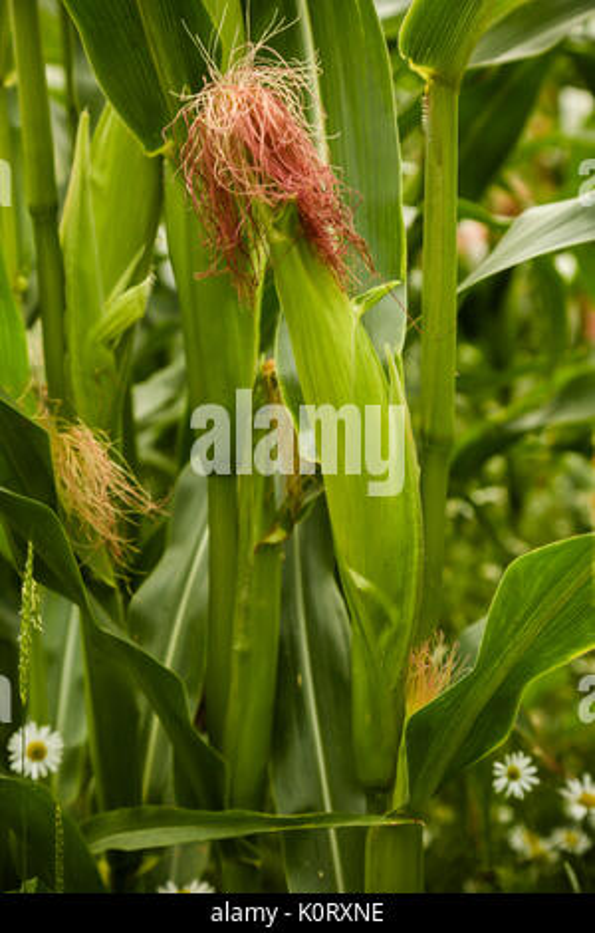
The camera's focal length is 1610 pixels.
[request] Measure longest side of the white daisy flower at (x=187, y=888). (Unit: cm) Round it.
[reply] 3cm
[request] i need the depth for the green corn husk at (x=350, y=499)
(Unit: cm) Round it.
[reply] 69cm
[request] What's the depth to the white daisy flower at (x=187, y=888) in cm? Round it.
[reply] 84cm
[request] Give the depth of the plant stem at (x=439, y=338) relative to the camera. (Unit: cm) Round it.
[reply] 72cm
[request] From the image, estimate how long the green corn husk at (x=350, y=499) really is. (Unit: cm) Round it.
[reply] 25cm
